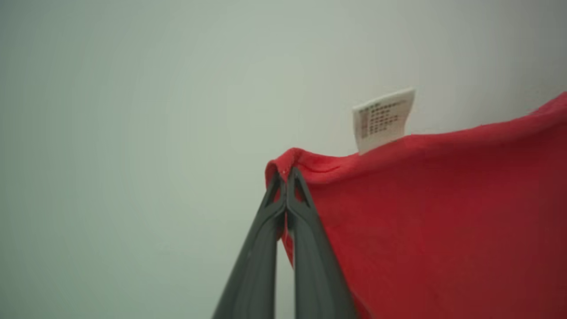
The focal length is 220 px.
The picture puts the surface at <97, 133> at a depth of 0.346m.
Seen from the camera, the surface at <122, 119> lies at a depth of 0.344m.
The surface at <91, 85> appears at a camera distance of 0.345m.
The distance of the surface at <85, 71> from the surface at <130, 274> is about 0.361m.
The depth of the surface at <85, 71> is 0.343m.
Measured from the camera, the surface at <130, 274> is 0.375m away.
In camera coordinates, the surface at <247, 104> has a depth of 0.331m.
